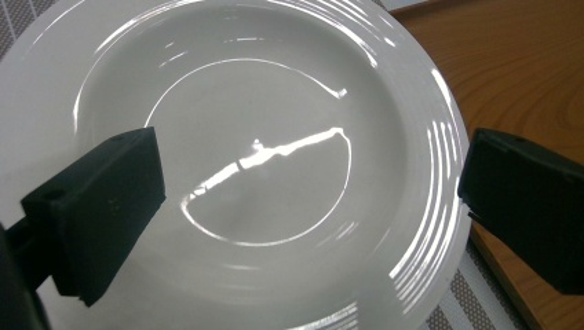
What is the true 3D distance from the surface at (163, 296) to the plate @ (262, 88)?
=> around 11.8 centimetres
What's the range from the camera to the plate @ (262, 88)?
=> around 17.6 centimetres
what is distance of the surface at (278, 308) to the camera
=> around 11.9 centimetres
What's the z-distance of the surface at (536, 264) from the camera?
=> around 7.0 centimetres
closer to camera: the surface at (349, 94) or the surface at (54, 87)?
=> the surface at (54, 87)
